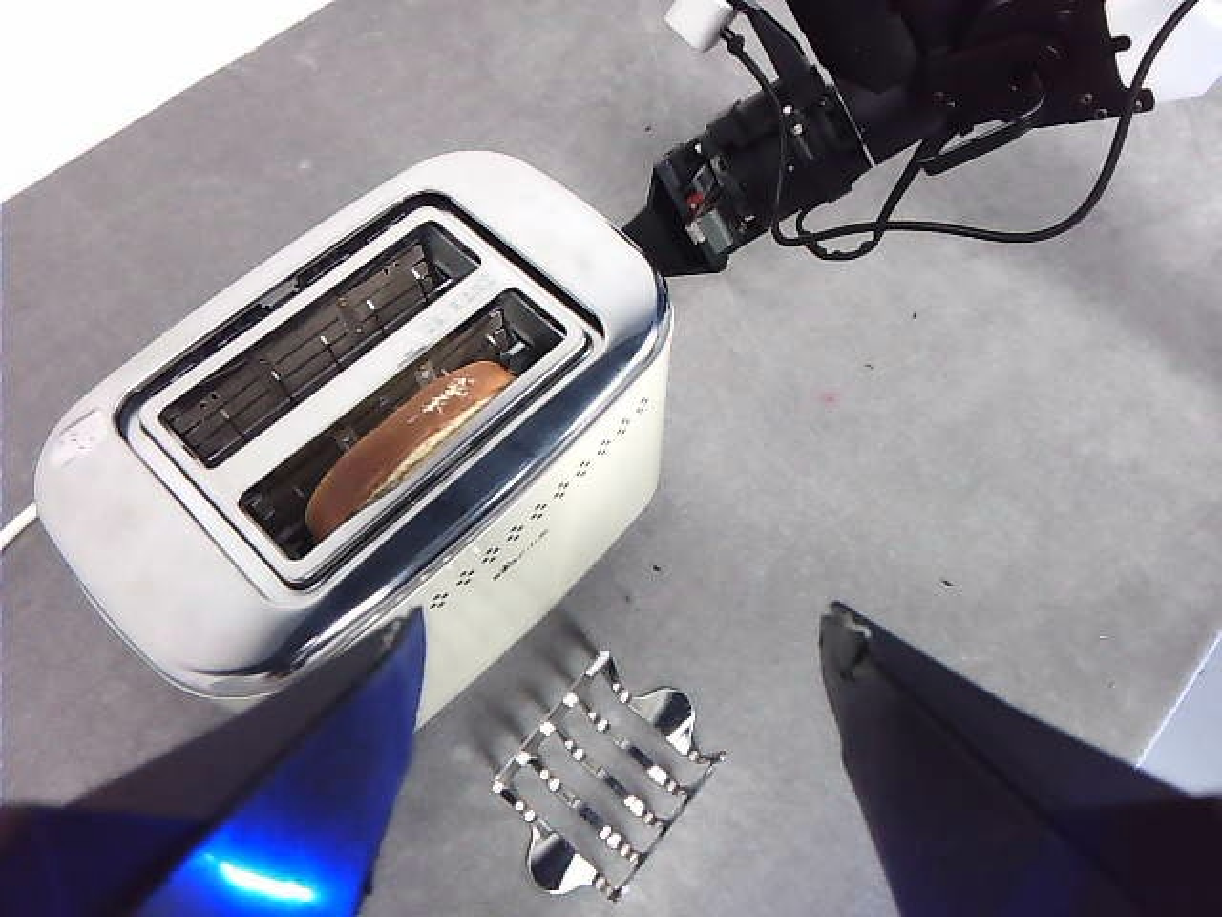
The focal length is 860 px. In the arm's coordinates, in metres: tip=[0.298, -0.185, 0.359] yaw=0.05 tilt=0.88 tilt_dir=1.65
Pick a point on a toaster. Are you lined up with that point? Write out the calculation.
Toaster: pixel (180, 472)
Going straight down, the gripper lands at: (652, 859)
Gap right in the picture ≈ -0.174 m
Gap up in the picture ≈ 0.118 m
Picture right, in the arm's axes = (cos(yaw), sin(yaw)) = (cos(0.05), sin(0.05)) = (0.999, 0.050)
Picture up, in the arm's axes = (-sin(yaw), cos(yaw)) = (-0.050, 0.999)
Move = gap right × picture right + gap up × picture up = -0.174 × (0.999, 0.050) + 0.118 × (-0.050, 0.999) = (-0.180, 0.109) m
New position = tip + move = (0.298, -0.185) + (-0.180, 0.109) = (0.118, -0.076) m
Distance to move = √((-0.180)² + 0.109²) = 0.210 m
Lined up (within 0.02 m)? 0.210 ≥ 0.02, so no
